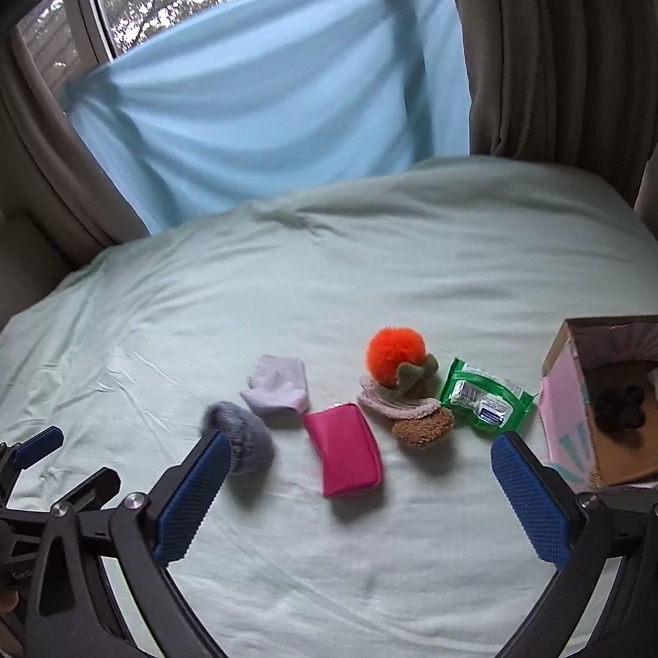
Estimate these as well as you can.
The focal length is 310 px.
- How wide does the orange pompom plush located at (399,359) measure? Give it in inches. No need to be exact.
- About 3 inches.
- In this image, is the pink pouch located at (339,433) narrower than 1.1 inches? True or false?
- False.
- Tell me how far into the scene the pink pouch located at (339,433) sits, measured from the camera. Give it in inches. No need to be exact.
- About 13 inches.
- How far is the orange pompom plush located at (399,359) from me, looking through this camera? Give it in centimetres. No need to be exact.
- About 33 centimetres.
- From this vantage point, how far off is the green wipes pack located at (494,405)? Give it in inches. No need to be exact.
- About 12 inches.
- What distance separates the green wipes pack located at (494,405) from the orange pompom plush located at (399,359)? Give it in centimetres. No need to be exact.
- About 12 centimetres.
